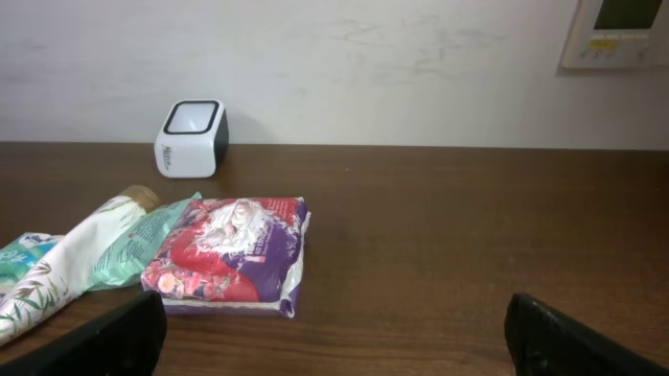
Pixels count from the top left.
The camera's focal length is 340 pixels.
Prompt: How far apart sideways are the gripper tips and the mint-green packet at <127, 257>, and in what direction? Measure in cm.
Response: left 18.3 cm

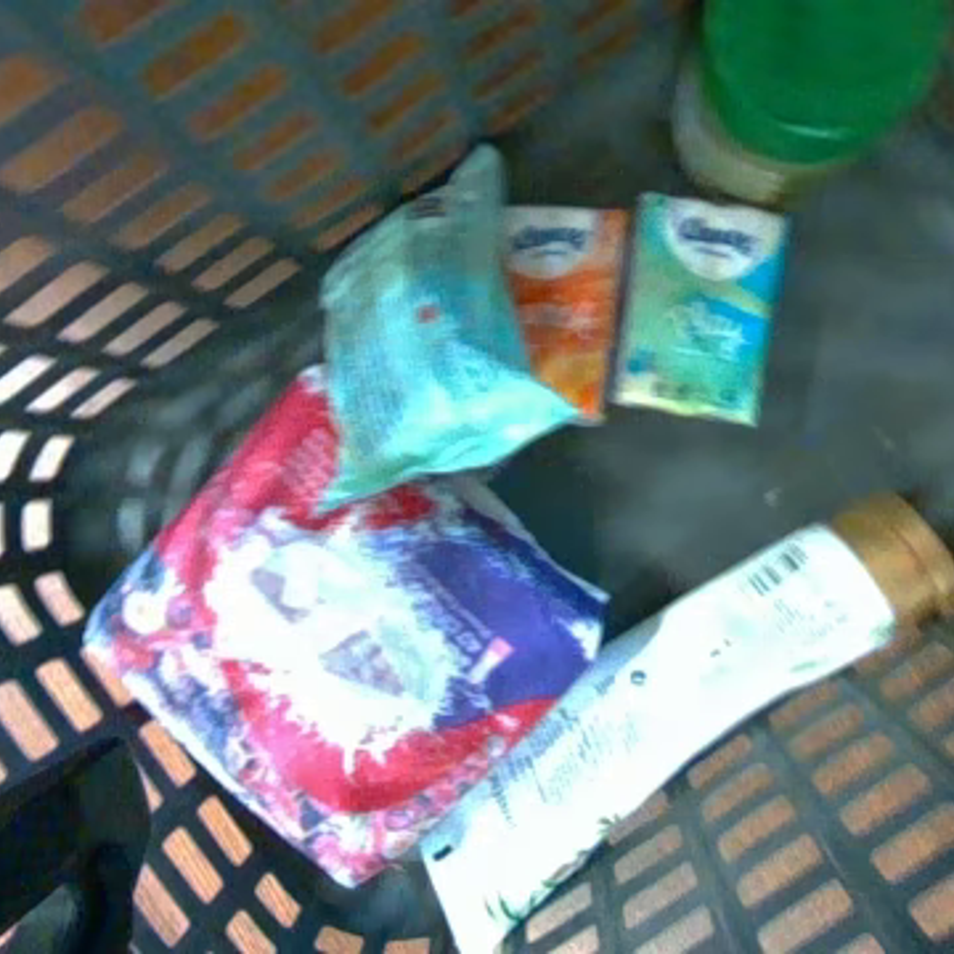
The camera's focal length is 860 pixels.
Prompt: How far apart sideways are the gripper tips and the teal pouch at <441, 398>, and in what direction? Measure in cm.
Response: left 3.7 cm

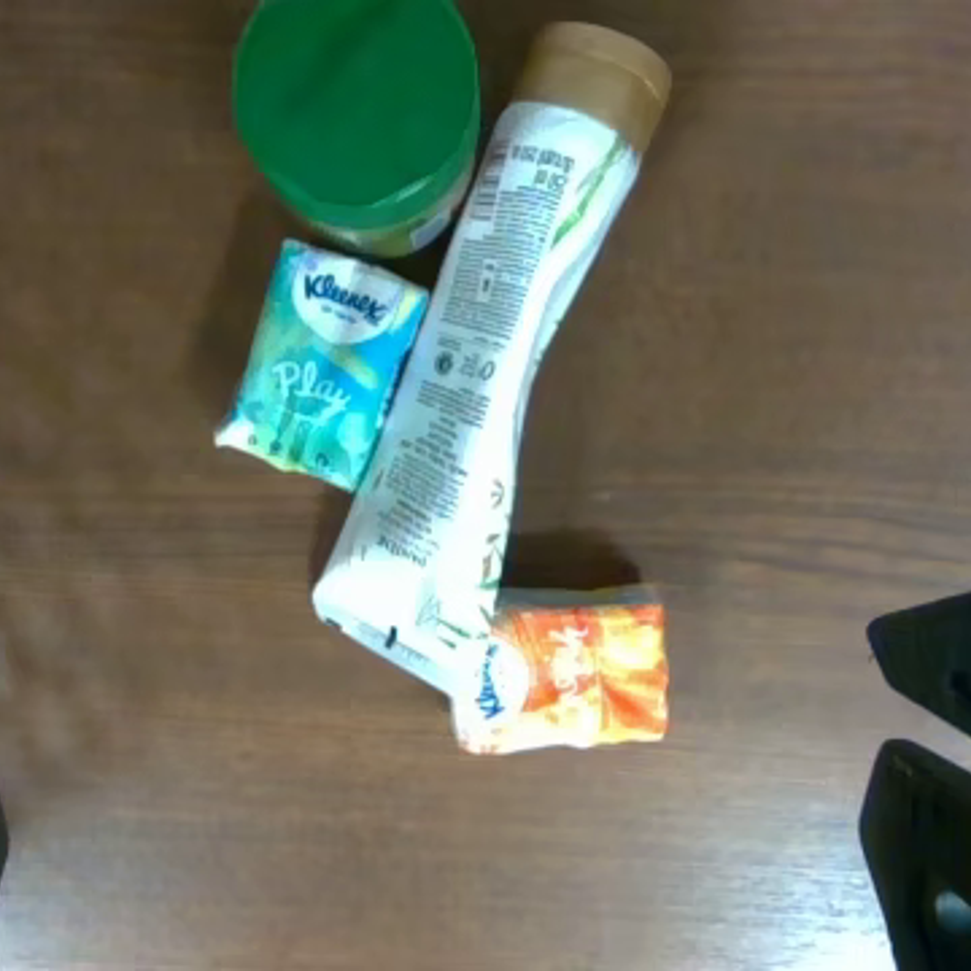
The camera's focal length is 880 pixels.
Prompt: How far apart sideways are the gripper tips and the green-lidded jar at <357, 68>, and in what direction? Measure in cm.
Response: left 2.1 cm

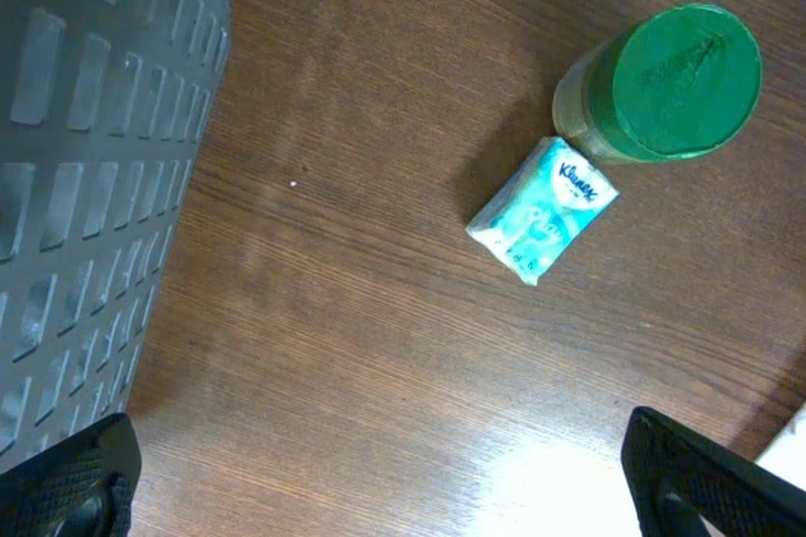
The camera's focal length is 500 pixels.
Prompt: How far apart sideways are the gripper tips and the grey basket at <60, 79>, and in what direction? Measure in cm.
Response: left 8.1 cm

